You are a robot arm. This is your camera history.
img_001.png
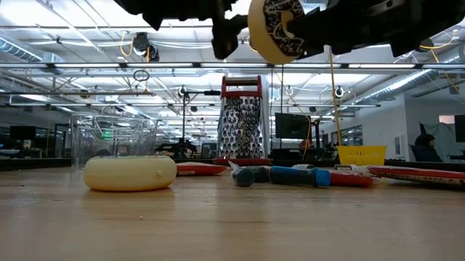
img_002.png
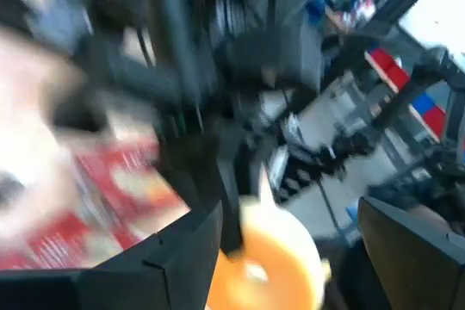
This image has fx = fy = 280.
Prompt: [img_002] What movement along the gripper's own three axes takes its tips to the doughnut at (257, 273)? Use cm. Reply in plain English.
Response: The TCP reaches the doughnut at (257, 273) after a tool-frame translation of 1.3 cm to the left, 6.4 cm down and 3.3 cm forward.

